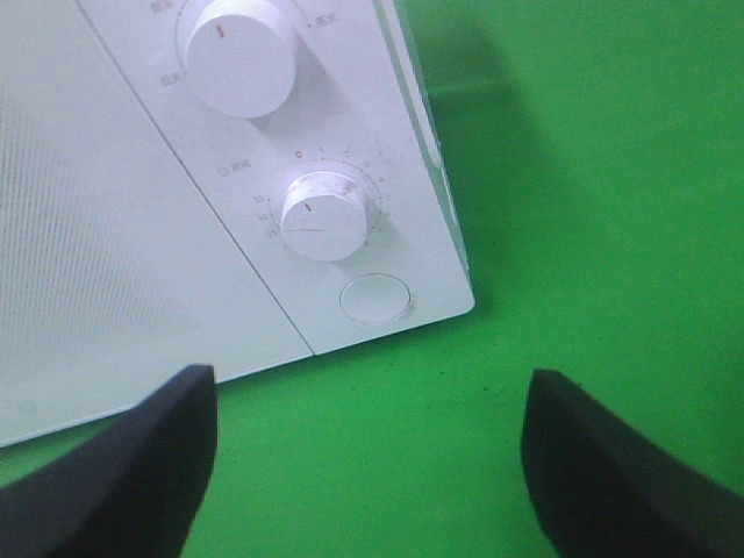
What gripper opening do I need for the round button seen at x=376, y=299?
0.034 m
